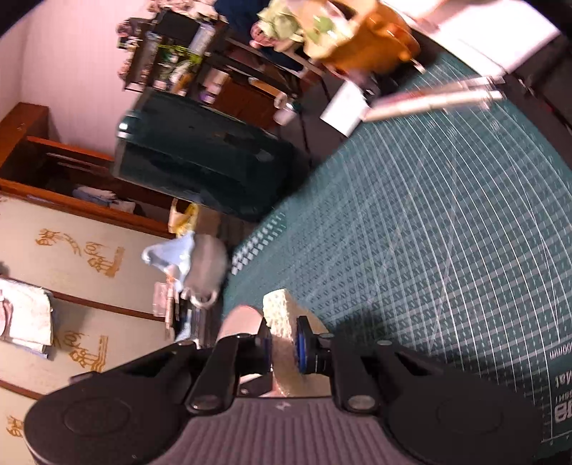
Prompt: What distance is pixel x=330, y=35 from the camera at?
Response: 17.8cm

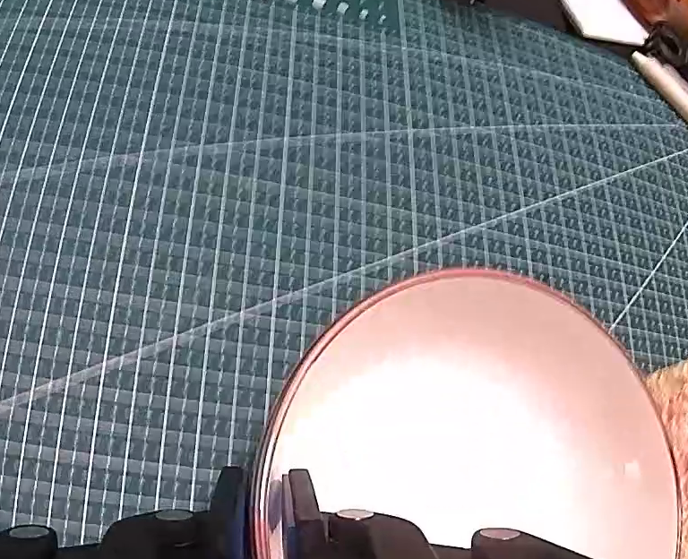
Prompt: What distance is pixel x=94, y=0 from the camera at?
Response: 24.3cm

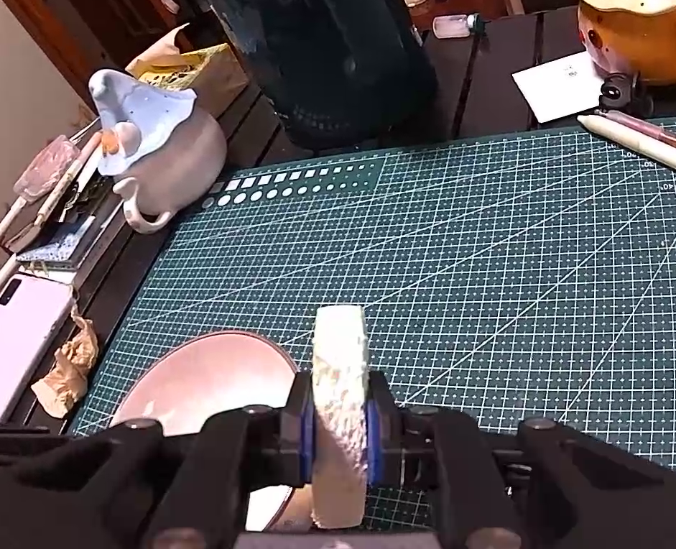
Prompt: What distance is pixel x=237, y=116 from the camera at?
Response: 54.6cm

